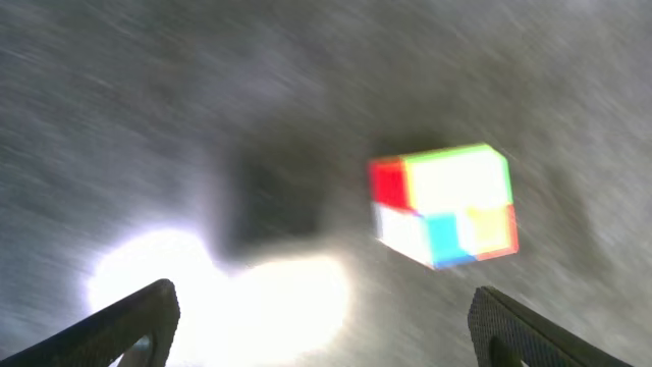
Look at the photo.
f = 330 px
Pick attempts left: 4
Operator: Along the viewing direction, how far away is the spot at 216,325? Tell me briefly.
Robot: Around 0.191 m.
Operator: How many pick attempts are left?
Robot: 4 attempts
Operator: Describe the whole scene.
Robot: A small cube with patches of red, green, blue, white and yellow or orange sits on a dark, mottled surface, right of centre. Bright glare lights up the lower left, and two dark gripper fingers reach in from the bottom corners. The image is blurry and partly overexposed.
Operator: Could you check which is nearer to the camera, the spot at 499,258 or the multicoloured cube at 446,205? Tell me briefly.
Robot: The multicoloured cube at 446,205, by the look of it.
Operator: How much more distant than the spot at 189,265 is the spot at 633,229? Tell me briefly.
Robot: Something like 0.064 m.
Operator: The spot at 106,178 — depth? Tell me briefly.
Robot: Around 0.178 m.
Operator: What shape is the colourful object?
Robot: A cube
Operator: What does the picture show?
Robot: A blurry view from a gripper camera shows a small multicoloured cube on a dark grey surface, with two black fingers at the bottom edge.
